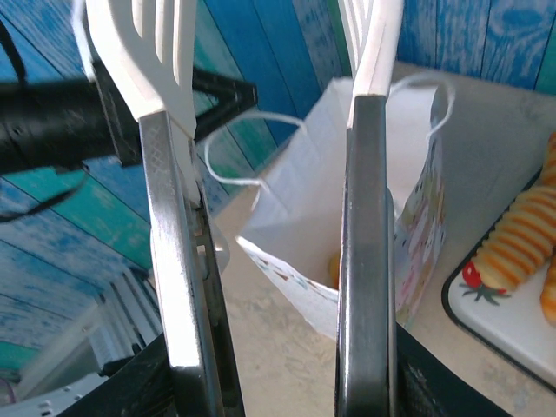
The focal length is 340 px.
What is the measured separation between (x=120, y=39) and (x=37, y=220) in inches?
23.26

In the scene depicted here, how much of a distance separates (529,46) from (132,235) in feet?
2.563

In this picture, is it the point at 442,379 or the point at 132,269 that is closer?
the point at 442,379

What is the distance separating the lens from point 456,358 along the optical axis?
40.8cm

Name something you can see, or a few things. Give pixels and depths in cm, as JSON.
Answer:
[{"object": "bag", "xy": [311, 200], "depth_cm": 38.8}, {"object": "ridged croissant", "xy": [521, 243], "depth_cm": 40.8}, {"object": "strawberry-print tray", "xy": [486, 321], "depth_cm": 41.5}]

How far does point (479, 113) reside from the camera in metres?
0.597

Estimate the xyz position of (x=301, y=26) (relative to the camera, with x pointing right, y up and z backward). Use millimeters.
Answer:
(48, 365, -686)

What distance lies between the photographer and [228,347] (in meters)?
0.082

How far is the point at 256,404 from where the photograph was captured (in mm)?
463

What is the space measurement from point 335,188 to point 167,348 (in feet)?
1.242

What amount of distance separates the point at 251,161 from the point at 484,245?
0.492 m

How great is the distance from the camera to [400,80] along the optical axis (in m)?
0.720

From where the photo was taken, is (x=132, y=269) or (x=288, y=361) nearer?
(x=288, y=361)

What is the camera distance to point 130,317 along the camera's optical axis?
2.065ft

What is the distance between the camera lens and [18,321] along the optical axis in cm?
60.8

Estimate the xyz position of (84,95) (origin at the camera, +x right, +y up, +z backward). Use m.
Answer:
(-0.122, 0.070, -0.213)

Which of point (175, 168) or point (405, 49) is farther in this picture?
point (405, 49)

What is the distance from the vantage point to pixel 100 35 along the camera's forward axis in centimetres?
7.3
